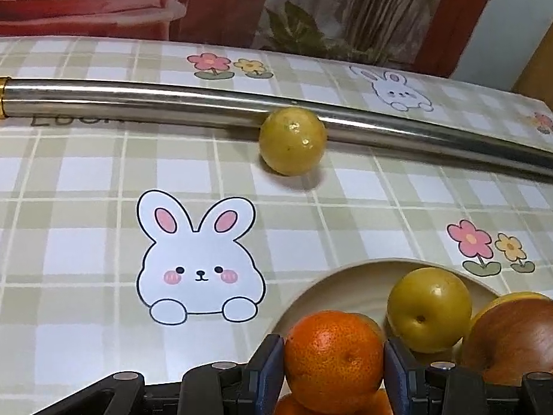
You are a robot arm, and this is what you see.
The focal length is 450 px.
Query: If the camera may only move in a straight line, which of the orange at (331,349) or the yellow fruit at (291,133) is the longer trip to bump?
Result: The yellow fruit.
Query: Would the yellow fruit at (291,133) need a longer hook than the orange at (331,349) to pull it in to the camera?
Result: Yes.
